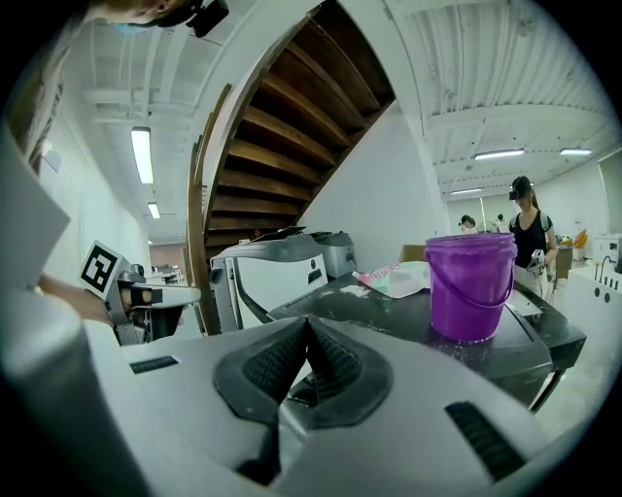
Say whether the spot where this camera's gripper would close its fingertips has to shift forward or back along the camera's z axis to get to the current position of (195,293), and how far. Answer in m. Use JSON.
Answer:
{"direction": "forward", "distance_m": 0.066}

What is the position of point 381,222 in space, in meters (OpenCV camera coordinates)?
(0.680, -0.234, 1.334)

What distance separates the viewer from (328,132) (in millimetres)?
1165

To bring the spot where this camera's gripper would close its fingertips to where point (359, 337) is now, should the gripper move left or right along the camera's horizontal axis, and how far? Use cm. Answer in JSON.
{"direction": "right", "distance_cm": 3.5}

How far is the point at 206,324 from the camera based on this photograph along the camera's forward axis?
1.236 metres

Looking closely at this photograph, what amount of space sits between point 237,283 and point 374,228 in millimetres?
1271

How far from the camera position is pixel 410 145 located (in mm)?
1081

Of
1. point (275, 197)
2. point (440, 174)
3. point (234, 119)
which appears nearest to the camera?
point (234, 119)

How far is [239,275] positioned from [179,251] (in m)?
5.289

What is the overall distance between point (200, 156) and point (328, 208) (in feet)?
4.719

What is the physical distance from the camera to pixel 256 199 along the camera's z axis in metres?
1.512

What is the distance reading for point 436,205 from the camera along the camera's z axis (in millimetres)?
1203

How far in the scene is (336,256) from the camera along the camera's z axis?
1.201 metres

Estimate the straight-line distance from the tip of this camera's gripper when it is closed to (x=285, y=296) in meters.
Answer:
0.552

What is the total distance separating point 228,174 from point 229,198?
11.14 inches

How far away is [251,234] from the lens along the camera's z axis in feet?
5.993

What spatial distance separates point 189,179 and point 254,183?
2.419 ft

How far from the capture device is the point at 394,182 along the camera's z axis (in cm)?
122.2

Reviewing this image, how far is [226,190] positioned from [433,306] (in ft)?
5.063

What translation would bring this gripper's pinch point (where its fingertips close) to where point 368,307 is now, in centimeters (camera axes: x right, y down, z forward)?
(15.6, 10.4, 24.4)

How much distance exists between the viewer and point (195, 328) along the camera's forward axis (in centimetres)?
165.4

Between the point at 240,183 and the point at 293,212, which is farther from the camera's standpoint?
the point at 293,212

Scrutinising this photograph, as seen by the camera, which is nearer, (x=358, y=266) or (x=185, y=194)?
(x=358, y=266)

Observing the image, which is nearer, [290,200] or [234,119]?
[234,119]

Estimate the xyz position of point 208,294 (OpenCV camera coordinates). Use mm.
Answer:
(-1060, 494, 1291)

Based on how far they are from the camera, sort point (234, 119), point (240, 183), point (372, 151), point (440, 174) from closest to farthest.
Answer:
point (234, 119), point (240, 183), point (372, 151), point (440, 174)

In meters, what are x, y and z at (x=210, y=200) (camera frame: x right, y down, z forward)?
(-0.866, -0.399, 1.082)
